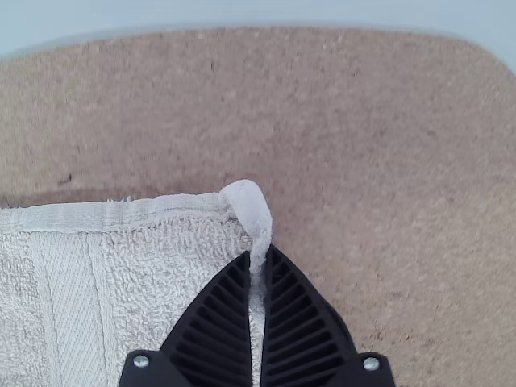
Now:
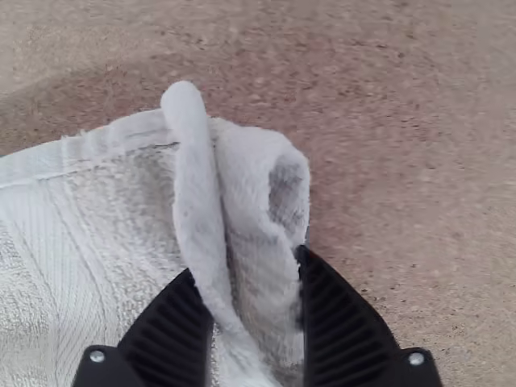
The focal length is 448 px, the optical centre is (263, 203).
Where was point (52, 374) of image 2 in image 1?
out of view
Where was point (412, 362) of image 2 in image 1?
on the gripper
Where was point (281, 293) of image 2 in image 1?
out of view
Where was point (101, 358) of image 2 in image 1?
on the gripper
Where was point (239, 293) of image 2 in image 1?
out of view
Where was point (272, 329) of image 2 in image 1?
out of view
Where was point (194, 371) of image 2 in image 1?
on the gripper
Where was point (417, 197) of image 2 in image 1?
out of view
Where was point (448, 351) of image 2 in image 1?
out of view
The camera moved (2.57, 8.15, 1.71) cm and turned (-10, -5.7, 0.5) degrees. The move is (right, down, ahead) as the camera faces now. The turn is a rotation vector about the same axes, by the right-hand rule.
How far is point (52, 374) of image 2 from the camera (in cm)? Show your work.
In image 1: out of view, so can't triangulate
Estimated depth ≈ 13.0 cm
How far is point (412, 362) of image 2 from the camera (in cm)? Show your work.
In image 1: it moves with the camera, so can't triangulate
Estimated depth ≈ 8.4 cm
